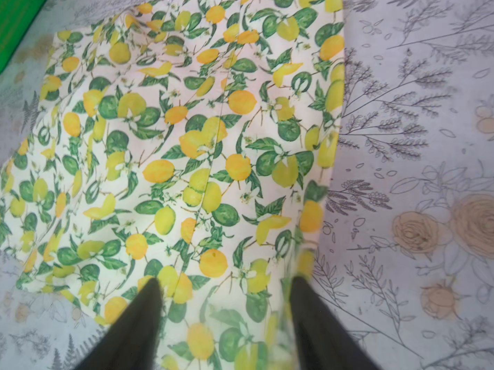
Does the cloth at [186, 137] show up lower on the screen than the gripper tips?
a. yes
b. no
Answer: b
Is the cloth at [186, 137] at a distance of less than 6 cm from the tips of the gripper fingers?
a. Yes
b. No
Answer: b
